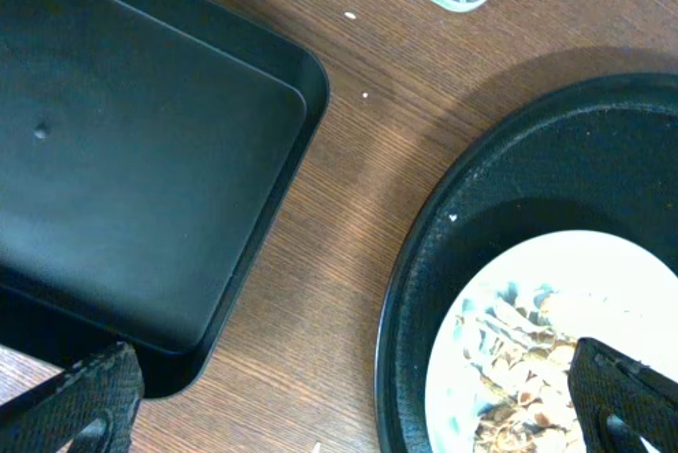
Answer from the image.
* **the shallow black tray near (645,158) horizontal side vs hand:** right
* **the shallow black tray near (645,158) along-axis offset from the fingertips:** 209 mm
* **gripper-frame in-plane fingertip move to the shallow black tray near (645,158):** 192 mm to the right, 28 mm down
